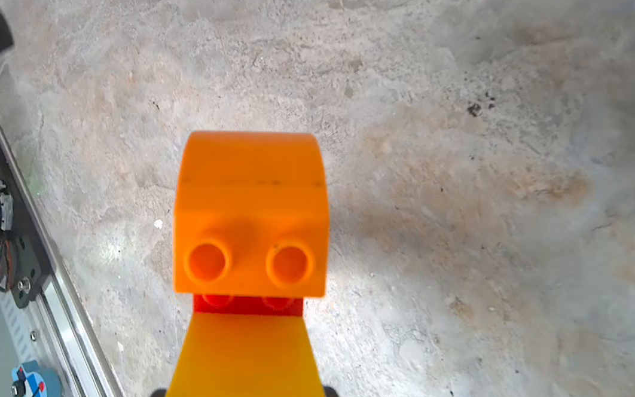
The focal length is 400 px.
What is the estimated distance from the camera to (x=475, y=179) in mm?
204

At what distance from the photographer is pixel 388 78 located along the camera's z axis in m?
0.218

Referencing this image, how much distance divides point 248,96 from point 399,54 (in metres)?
0.095

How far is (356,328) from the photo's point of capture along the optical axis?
23.2 centimetres

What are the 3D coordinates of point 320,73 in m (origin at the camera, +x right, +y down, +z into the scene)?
(0.000, -0.067, 0.234)

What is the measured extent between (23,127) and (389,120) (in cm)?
39.7

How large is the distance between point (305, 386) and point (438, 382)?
0.483 ft

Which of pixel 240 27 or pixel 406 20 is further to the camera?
pixel 240 27

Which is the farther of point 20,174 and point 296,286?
point 20,174

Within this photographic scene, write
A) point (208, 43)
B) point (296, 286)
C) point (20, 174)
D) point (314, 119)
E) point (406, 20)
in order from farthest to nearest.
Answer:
point (20, 174) → point (208, 43) → point (314, 119) → point (406, 20) → point (296, 286)

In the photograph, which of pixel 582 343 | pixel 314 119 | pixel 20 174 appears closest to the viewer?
pixel 582 343

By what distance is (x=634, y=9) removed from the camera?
179 millimetres

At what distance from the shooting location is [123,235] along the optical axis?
0.315 m

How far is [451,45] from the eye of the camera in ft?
0.674

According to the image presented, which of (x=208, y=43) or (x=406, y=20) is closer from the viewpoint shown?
(x=406, y=20)

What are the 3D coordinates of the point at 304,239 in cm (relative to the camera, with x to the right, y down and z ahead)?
(-0.4, 1.0, 10.5)

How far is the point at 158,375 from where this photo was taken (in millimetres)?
301

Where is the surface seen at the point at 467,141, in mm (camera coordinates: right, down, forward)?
(67, -25, 205)

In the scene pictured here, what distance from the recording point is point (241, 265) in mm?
102

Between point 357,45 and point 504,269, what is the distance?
0.124 meters

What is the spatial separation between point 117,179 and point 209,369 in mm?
276

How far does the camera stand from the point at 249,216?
10.2 centimetres

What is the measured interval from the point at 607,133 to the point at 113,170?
12.44 inches
